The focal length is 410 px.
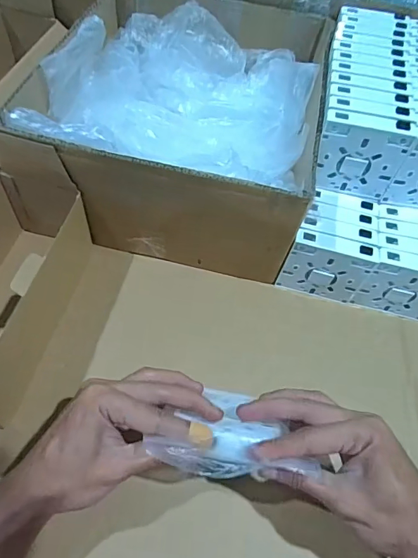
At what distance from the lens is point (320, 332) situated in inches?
18.55

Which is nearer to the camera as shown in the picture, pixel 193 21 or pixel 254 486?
pixel 254 486

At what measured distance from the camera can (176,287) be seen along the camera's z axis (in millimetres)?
489

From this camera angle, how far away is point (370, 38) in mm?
478

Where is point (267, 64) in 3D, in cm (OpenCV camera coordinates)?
(8.1, -29.5, 56.3)

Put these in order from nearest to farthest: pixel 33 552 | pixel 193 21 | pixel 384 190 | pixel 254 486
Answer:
pixel 33 552
pixel 254 486
pixel 384 190
pixel 193 21

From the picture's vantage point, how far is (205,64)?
1.807 feet

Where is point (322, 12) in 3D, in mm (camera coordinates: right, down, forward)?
(145, -341, 522)

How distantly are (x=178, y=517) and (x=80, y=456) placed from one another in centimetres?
12.1

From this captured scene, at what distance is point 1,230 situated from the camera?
0.451m

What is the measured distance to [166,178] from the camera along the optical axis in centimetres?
38.5

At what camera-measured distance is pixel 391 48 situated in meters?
0.468

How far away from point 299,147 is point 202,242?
6.00 inches

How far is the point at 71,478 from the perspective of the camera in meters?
0.280

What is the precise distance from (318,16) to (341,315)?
0.383m

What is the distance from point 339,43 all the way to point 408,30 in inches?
3.81

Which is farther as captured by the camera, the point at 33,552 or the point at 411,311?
the point at 411,311

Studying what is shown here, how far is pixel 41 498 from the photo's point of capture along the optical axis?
27.4 centimetres

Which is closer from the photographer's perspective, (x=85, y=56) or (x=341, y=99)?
(x=341, y=99)

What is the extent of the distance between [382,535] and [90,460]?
0.197 m

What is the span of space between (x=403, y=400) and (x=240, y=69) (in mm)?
457

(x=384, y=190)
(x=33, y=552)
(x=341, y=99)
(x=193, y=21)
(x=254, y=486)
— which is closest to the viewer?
(x=33, y=552)

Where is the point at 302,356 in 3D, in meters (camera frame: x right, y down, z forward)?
(0.104, 0.087, 0.469)
